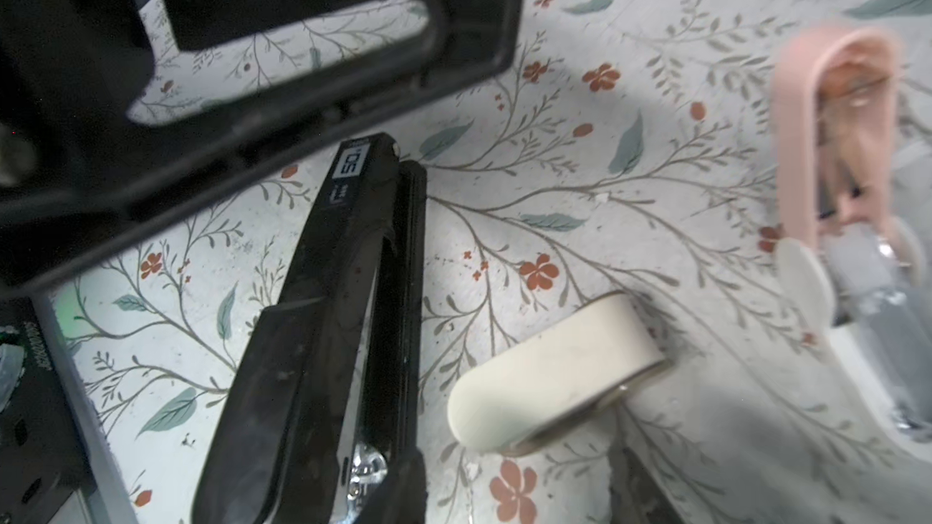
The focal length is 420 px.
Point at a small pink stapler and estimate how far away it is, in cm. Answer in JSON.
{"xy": [850, 255], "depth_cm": 12.2}
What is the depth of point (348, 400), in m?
0.132
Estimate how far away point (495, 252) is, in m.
0.182
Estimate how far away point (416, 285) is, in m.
0.182
